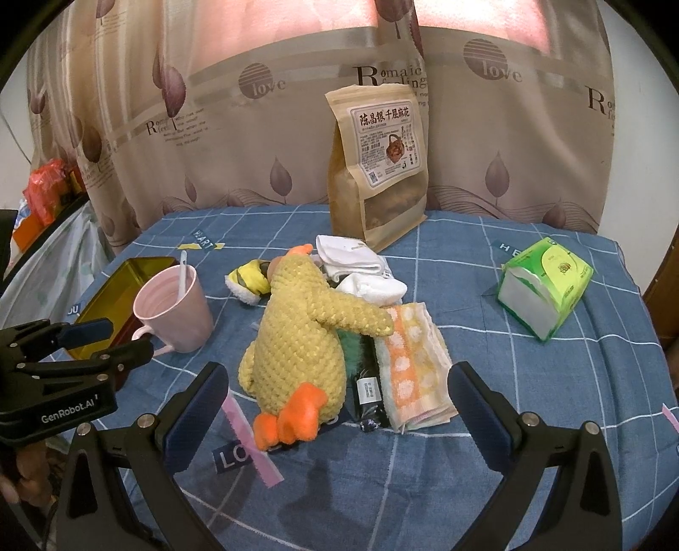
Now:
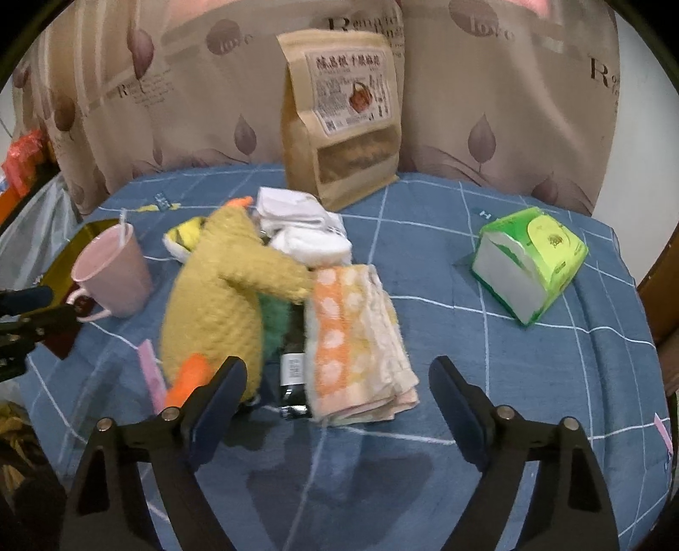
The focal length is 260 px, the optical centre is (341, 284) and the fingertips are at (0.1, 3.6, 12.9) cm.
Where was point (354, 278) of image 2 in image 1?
[411, 314]
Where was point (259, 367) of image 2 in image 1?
[345, 391]
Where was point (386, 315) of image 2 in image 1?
[438, 342]
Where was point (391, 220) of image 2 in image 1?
[426, 259]
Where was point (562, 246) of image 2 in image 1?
[571, 272]
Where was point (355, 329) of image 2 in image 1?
[420, 355]
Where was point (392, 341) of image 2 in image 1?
[446, 362]
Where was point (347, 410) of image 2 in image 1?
[420, 416]
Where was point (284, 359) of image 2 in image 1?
[360, 383]
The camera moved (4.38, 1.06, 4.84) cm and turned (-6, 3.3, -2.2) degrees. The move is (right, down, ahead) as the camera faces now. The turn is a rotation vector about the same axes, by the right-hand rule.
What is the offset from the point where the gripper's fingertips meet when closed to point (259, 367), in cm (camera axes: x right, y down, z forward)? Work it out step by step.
In image 1: (345, 391)
Lens distortion: too large to triangulate
Estimated depth ≈ 16.4 cm
Right of the camera ≈ -5.5 cm
Down from the camera ≈ 5.6 cm
Offset = (right, down, depth) - fingertips = (-5.5, 5.6, 16.4) - (0.1, 3.6, 12.9) = (-5.6, 2.0, 3.5) cm
If I closed now, would that point be between the fingertips? no
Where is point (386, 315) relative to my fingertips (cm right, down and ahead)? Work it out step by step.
In image 1: (438, 342)
Lens distortion: too large to triangulate
Estimated depth ≈ 18.8 cm
Right of the camera = (x - centre x) * depth / focal length = (386 - 341) * 18.8 / 260 = 3.3 cm
Down from the camera = (y - centre y) * depth / focal length = (315 - 284) * 18.8 / 260 = 2.2 cm
Offset = (right, down, depth) - fingertips = (3.3, 2.2, 18.8) - (0.1, 3.6, 12.9) = (3.2, -1.4, 5.9) cm
If I closed now, would that point be between the fingertips? no
